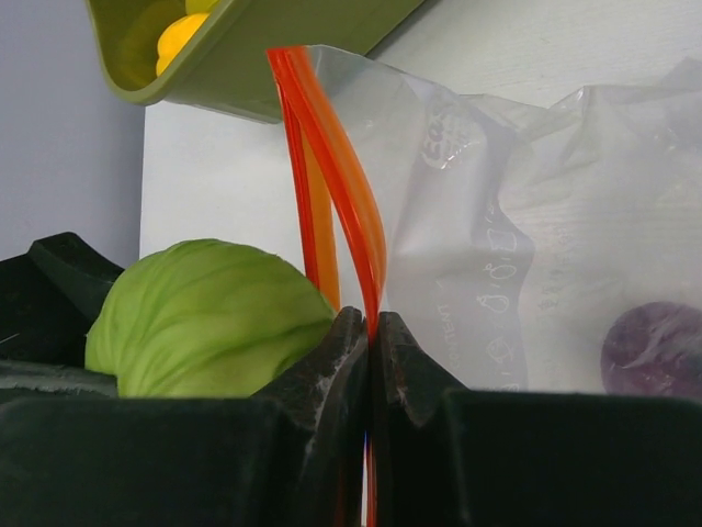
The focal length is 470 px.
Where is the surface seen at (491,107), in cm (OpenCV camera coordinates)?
(11.1, -12.3, 36.4)

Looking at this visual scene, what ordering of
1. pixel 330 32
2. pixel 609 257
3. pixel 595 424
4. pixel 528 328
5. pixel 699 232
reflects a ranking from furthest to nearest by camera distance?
1. pixel 330 32
2. pixel 528 328
3. pixel 609 257
4. pixel 699 232
5. pixel 595 424

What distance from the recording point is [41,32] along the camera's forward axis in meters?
0.61

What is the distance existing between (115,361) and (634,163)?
0.32 m

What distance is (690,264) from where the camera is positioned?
0.28 metres

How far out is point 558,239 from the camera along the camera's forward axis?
0.33 metres

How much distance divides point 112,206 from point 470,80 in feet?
1.76

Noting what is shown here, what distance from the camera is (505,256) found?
0.35 m

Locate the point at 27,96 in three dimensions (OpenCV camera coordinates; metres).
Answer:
(-0.402, -0.209, 0.607)

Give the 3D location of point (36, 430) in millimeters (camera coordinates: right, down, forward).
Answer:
(-22, 12, 34)

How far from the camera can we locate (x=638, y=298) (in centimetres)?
30.2

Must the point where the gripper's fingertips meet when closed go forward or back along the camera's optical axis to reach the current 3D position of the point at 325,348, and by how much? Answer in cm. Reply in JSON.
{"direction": "back", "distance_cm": 4.0}

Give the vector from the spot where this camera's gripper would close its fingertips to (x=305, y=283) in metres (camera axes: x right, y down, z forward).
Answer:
(-0.021, -0.011, 0.011)

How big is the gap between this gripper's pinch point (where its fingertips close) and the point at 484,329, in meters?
0.23

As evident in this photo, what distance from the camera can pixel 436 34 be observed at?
40.2 centimetres

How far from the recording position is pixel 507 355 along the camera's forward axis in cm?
34.7

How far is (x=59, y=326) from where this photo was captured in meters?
0.23

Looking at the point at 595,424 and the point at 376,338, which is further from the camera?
the point at 376,338

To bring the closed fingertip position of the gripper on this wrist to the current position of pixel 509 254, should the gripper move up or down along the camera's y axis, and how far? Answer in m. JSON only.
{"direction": "up", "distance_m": 0.024}

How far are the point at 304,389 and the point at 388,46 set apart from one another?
412mm

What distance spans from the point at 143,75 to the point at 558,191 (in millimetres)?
364

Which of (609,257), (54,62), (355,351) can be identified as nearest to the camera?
(355,351)

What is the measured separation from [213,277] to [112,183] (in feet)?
2.05

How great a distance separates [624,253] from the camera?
1.009 ft

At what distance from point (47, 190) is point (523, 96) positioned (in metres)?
0.59

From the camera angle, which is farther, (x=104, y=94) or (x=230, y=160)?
(x=104, y=94)

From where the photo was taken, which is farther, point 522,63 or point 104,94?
point 104,94
